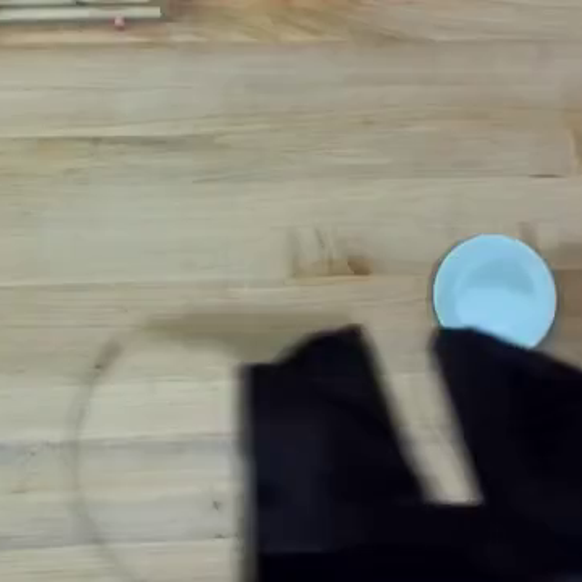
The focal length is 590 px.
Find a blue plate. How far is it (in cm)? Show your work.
Location: (493, 290)
Opposite edges: (436, 271), (555, 302)
Apparent span = √((555 - 436)² + (302 - 271)²) = 123 px
Real span ≈ 11.4 cm
Distance from the camera = focal length × real span / apparent span = 590 × 11.4 / 123 = 54.7 cm
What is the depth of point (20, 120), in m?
0.548
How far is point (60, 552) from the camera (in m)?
0.511
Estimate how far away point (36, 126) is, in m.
0.548
